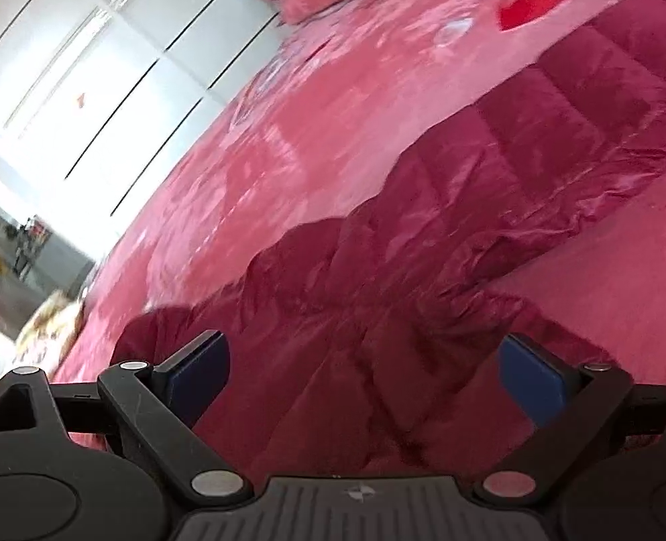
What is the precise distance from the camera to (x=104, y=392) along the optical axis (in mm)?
90

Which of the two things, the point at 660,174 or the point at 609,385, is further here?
the point at 660,174

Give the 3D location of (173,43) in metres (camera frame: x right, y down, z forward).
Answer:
(-0.797, -1.084, 2.178)

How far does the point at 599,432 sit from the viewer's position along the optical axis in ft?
0.23

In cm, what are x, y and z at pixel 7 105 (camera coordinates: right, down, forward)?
(-158.8, -76.8, 196.2)

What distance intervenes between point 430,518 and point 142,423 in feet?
0.17

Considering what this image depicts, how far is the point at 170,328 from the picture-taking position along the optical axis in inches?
16.55

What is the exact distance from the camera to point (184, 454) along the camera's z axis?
0.07 m

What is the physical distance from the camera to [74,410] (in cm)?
9.2

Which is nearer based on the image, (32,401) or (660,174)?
(32,401)

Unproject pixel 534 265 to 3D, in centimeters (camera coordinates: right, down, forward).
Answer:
(9.7, -0.2, 22.9)

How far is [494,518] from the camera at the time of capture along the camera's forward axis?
54 mm

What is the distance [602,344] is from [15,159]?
259.5cm

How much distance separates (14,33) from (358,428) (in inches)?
99.40

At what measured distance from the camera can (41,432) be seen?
0.230 ft

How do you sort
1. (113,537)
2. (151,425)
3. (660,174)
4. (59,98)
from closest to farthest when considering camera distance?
1. (113,537)
2. (151,425)
3. (660,174)
4. (59,98)

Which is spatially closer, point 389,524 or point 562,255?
point 389,524

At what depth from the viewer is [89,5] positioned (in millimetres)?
1943

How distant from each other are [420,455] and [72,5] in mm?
2512

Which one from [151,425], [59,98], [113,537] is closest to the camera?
[113,537]

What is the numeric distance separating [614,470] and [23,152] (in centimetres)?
263.1

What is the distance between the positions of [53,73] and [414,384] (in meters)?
2.45

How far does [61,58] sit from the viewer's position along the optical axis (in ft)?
6.53
